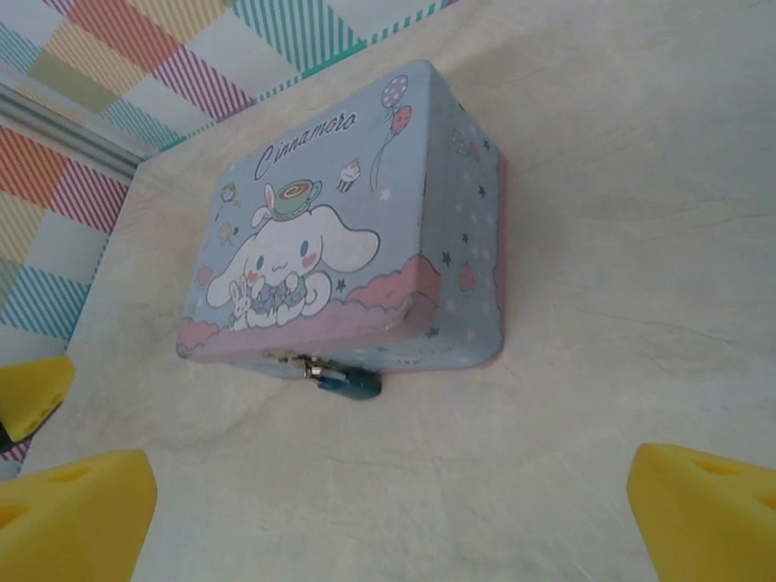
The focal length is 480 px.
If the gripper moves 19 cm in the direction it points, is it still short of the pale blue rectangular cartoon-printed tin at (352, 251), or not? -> no
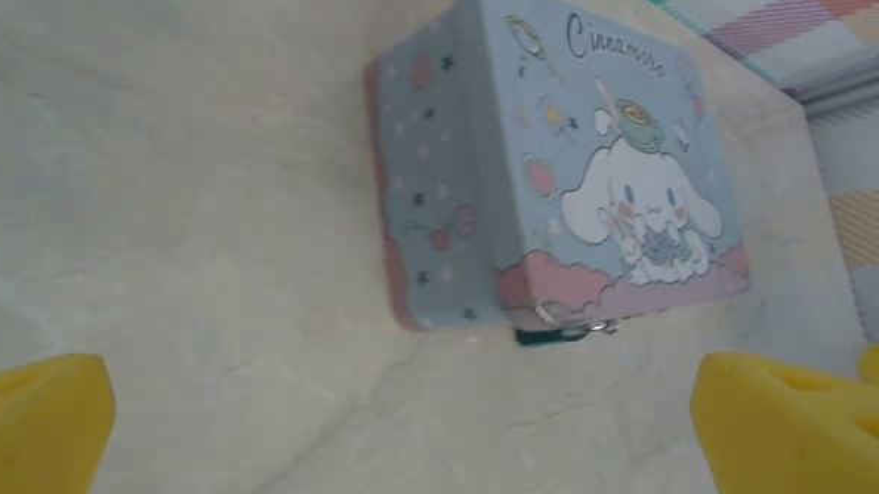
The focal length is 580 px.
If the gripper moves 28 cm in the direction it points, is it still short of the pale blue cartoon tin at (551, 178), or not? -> no
